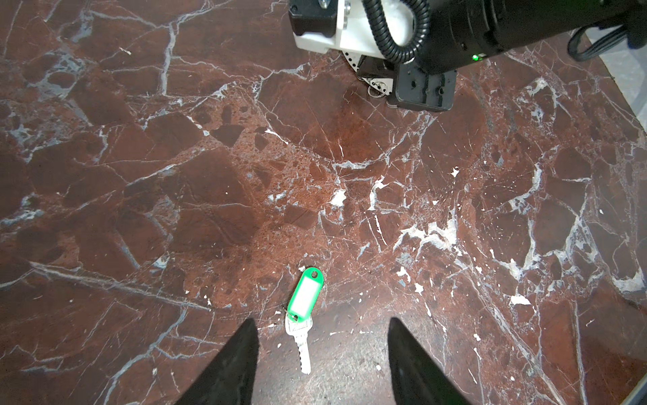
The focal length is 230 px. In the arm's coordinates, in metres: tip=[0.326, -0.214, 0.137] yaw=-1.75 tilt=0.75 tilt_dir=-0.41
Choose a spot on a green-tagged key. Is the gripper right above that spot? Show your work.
Green-tagged key: at (311, 283)
Spot straight below the gripper: (292, 297)
Error right in the picture: about 0.017 m
Error up in the picture: about 0.011 m
Picture right, in the arm's axes = (cos(yaw), sin(yaw)) = (cos(-1.75), sin(-1.75)) = (-0.178, -0.984)
Picture up, in the arm's axes = (-sin(yaw), cos(yaw)) = (0.984, -0.178)
Move = error right * picture right + error up * picture up = 0.017 * (-0.178, -0.984) + 0.011 * (0.984, -0.178) = (0.008, -0.019) m
Target = tip + move = (0.326, -0.214) + (0.008, -0.019) = (0.334, -0.233) m
Length of the move = sqrt(0.008^2 + (-0.019)^2) = 0.021 m
Lined up (within 0.02 m)? 0.021 >= 0.02, so no
